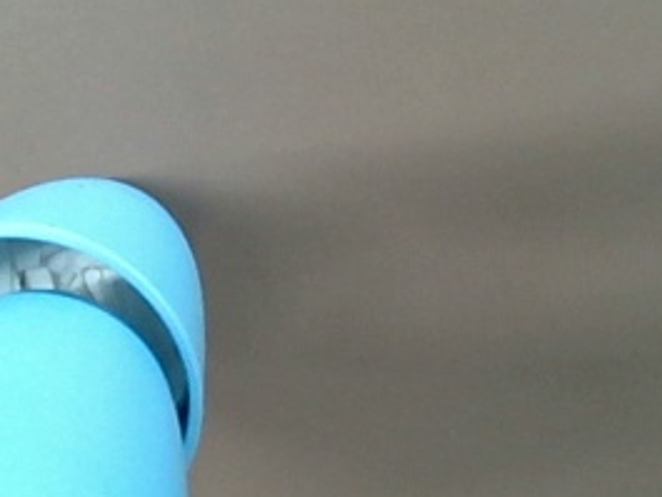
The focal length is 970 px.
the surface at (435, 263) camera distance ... 306 mm.
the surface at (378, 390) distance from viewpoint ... 316 mm.
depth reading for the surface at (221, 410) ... 316 mm.
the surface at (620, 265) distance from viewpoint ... 309 mm.
